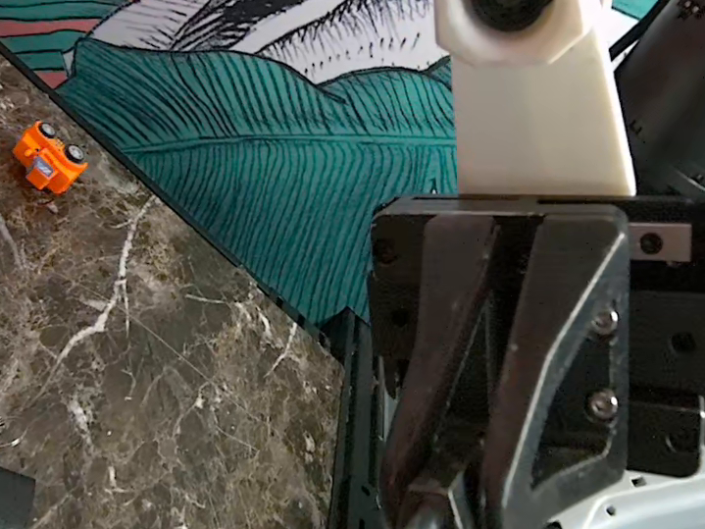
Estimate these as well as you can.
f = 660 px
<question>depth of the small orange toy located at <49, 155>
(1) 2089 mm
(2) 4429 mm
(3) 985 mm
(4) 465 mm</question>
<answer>4</answer>
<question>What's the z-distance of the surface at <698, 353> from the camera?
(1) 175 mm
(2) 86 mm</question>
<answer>1</answer>
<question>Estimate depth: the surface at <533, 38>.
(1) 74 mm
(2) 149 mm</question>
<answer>2</answer>
